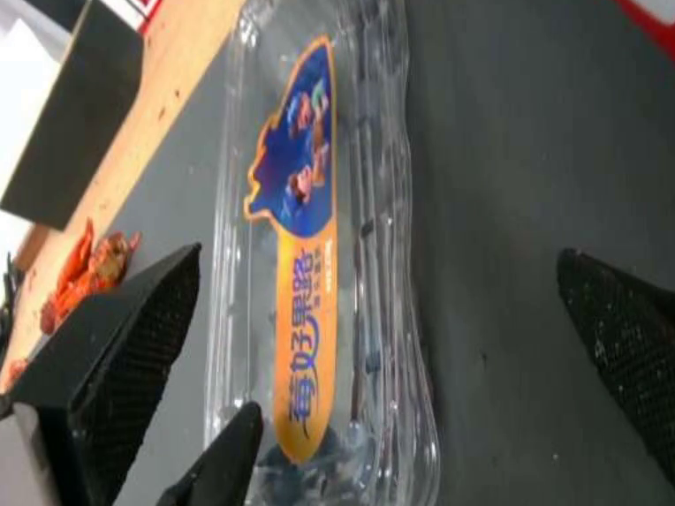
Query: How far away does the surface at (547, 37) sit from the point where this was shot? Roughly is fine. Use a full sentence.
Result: The range from the camera to the surface at (547, 37) is 150 millimeters.
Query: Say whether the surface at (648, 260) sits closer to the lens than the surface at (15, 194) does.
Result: Yes
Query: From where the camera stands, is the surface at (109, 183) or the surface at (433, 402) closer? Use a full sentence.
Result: Looking at the surface at (109, 183) and the surface at (433, 402), the camera sits closer to the surface at (433, 402).
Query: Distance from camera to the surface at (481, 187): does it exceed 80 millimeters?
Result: Yes
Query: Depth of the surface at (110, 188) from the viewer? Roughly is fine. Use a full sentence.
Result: The estimated depth of the surface at (110, 188) from the camera is 498 millimeters.
